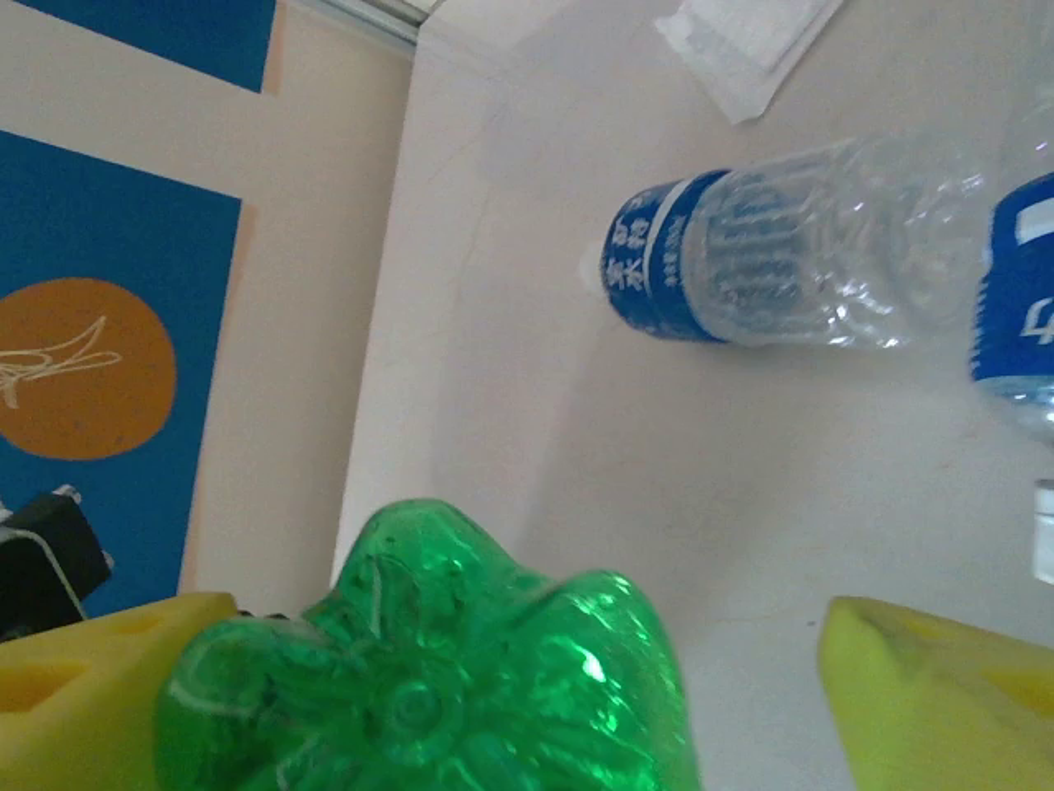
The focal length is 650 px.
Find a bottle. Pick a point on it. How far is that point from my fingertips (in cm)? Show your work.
Where the fingertips would meet: pixel (533, 626), depth ≈ 9.4 cm
Bottle: pixel (847, 243), depth ≈ 16.8 cm
Forward = object depth - fingertip depth = 16.8 - 9.4 = 7.4 cm
Right of the fingertips ≈ 8.3 cm
Down from the fingertips ≈ -7.3 cm
Total distance = sqrt(forward^2 + right^2 + down^2) = sqrt(7.4^2 + 8.3^2 + (-7.3)^2) = 13.3 cm
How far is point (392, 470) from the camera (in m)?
0.550
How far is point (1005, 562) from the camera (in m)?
0.183
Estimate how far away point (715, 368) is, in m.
0.280
